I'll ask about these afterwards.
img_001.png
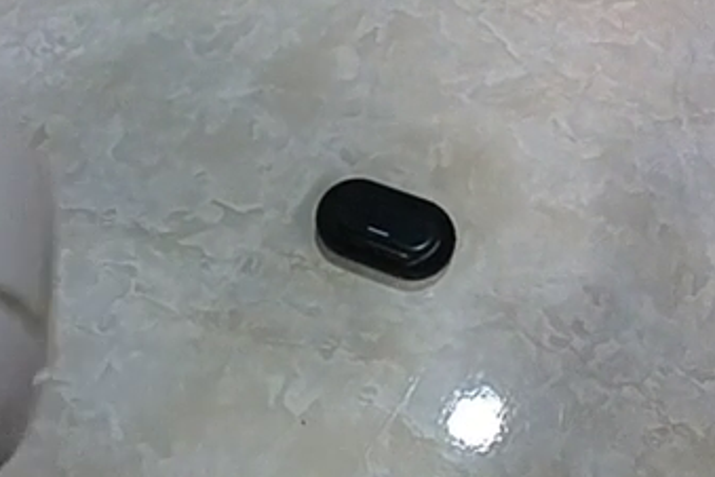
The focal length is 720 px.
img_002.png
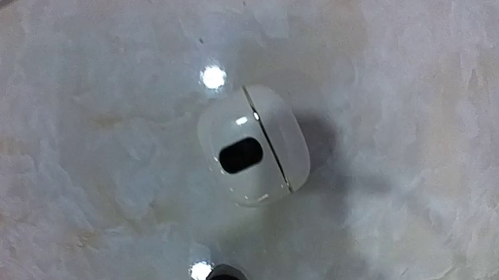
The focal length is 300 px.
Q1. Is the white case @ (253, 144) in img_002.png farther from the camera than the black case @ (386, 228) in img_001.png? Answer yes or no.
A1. no

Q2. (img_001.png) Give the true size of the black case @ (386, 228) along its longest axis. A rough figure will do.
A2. 7 centimetres

